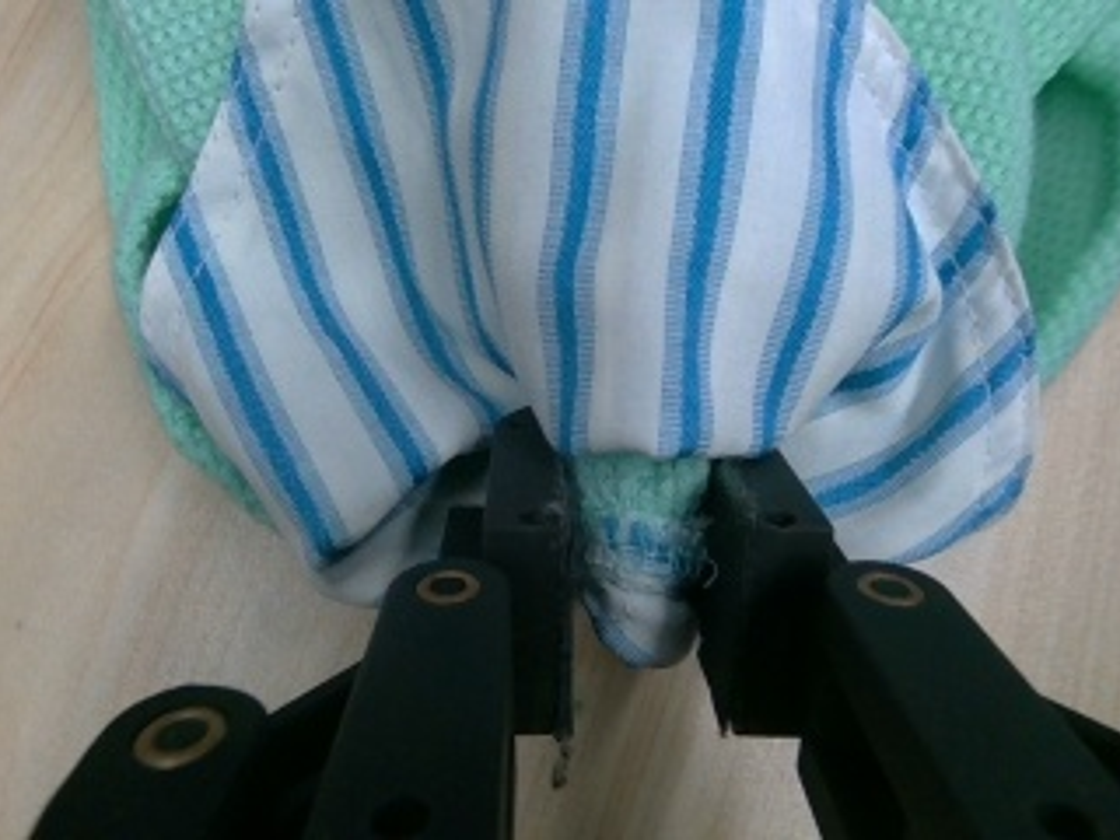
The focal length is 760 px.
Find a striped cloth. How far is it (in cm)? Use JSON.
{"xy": [614, 215], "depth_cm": 7.5}
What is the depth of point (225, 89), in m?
0.09
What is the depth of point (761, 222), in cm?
7.6
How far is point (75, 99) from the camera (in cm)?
12.9
